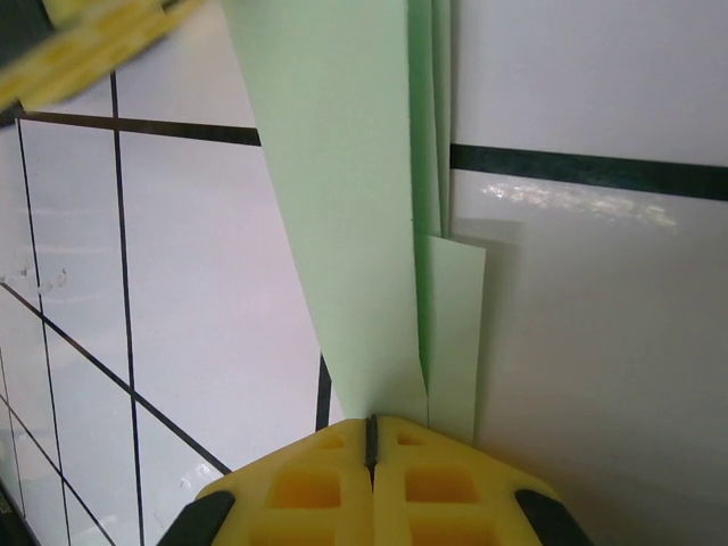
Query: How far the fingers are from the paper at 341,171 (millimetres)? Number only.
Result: 56
